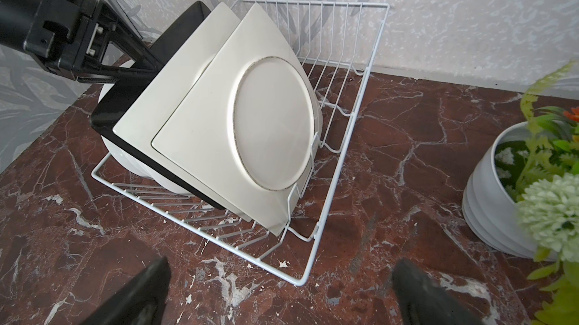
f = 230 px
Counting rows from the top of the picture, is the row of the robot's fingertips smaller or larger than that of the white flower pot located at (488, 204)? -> larger
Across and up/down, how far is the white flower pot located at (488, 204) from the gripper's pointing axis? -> 227 mm right, 78 mm down
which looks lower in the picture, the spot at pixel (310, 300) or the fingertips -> the spot at pixel (310, 300)
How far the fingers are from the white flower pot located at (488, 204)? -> 270 mm
